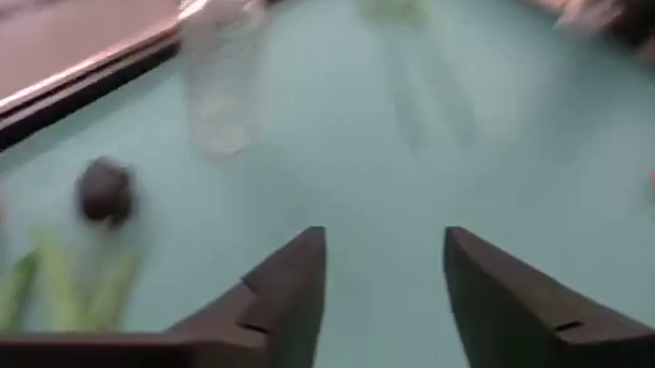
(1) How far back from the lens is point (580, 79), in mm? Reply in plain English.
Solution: Point (580, 79) sits 498 millimeters from the camera.
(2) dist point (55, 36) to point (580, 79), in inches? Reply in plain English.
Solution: In the real scene, point (55, 36) and point (580, 79) are separated by 69.3 inches, point to point.
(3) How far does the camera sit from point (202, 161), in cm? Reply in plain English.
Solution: Point (202, 161) is at a depth of 34.0 centimeters.
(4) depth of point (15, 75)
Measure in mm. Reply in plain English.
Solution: Seen from the camera, point (15, 75) lies at a depth of 1465 millimeters.
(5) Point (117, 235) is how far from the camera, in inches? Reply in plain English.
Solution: Looking through the camera, point (117, 235) is about 11.6 inches away.
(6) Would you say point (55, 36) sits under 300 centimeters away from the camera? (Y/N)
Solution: Y.
